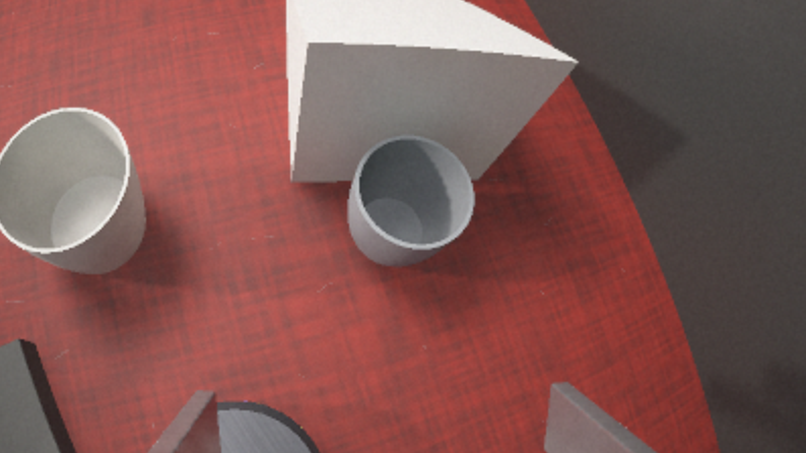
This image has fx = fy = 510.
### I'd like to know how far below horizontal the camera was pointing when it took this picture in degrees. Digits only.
65

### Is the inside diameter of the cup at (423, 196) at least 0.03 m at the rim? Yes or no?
Yes

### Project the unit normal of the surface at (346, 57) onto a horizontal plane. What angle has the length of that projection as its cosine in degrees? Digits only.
0

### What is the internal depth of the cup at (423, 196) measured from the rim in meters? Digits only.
0.06

